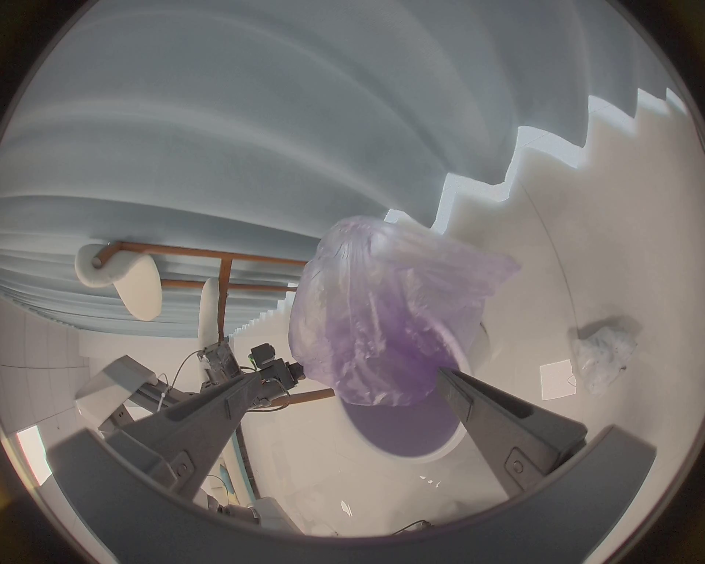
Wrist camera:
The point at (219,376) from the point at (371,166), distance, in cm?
The point at (219,376) and the point at (371,166) are 45.9 cm apart.
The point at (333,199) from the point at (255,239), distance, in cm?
The point at (333,199) and the point at (255,239) are 23.4 cm apart.
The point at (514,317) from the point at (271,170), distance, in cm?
The point at (514,317) and the point at (271,170) are 53.3 cm apart.
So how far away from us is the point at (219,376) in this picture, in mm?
The z-distance from the camera to the point at (219,376) is 302 mm.
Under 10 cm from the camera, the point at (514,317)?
No.
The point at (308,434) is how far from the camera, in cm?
The point at (308,434) is at a depth of 78.1 cm.
